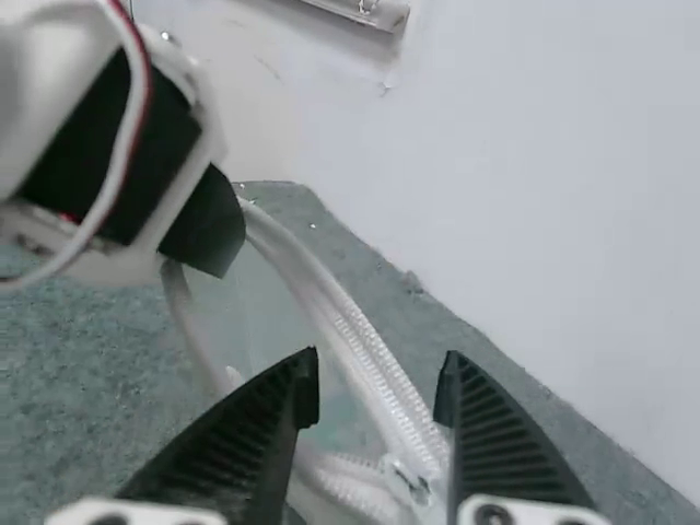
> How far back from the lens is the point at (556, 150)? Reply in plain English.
Seen from the camera, the point at (556, 150) lies at a depth of 43.8 cm.
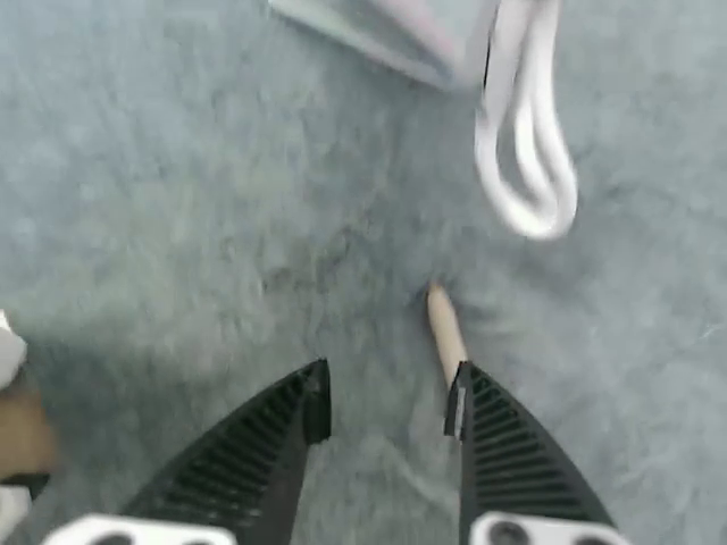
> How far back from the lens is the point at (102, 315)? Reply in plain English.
Seen from the camera, the point at (102, 315) lies at a depth of 20.3 cm.
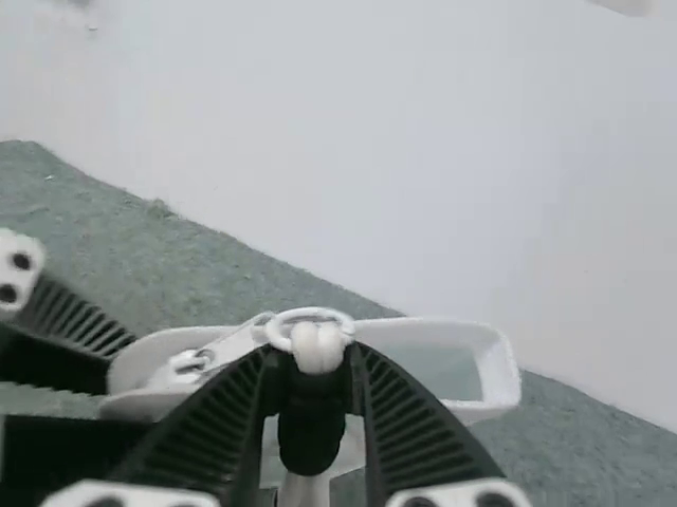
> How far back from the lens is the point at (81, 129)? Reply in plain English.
Seen from the camera, the point at (81, 129) lies at a depth of 61.8 cm.
